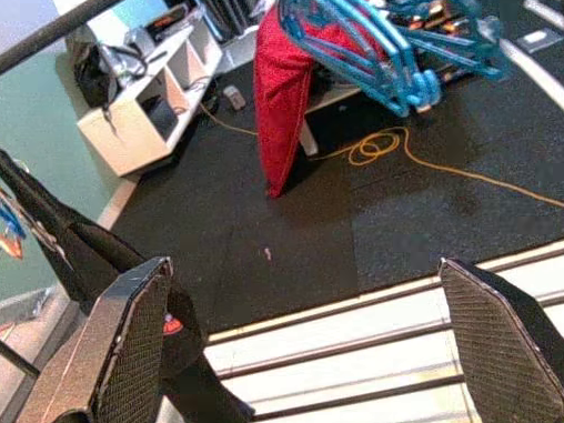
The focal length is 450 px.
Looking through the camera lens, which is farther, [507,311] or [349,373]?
[349,373]

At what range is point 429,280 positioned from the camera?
1028 millimetres

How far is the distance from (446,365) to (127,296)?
2.912 ft

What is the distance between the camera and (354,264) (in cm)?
117.5

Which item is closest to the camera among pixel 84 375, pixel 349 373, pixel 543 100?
pixel 84 375

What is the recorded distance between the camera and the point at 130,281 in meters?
0.098

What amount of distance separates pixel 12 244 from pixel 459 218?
966 millimetres

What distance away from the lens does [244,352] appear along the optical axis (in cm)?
112.5

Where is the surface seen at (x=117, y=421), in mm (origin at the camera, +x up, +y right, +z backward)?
(-34, -27, -72)

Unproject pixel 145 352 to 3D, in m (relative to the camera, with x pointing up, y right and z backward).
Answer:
(-0.028, -0.027, -0.088)

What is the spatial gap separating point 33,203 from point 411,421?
0.715m

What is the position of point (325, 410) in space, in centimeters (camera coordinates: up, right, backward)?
(-39.7, 8.7, -90.3)

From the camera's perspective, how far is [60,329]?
1111mm

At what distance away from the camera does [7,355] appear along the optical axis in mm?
832

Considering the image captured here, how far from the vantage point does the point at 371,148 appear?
5.150 feet

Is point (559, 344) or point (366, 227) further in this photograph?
point (366, 227)

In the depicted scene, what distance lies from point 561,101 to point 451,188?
1.385 ft

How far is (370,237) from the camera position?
122.9 centimetres

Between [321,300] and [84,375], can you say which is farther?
[321,300]

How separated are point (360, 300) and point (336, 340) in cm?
11.4

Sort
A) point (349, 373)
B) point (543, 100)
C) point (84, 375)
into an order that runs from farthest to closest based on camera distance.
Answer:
point (543, 100), point (349, 373), point (84, 375)

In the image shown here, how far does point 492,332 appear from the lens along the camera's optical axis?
89mm

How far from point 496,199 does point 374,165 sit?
0.439m
